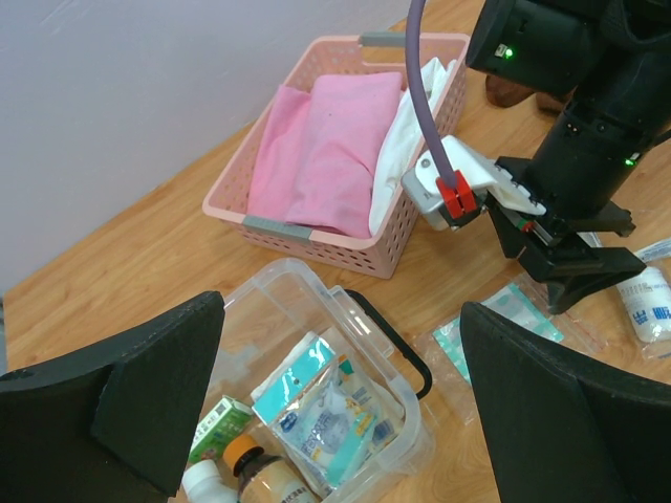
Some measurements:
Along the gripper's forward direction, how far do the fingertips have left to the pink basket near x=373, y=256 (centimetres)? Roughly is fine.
16
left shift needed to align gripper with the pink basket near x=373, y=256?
No
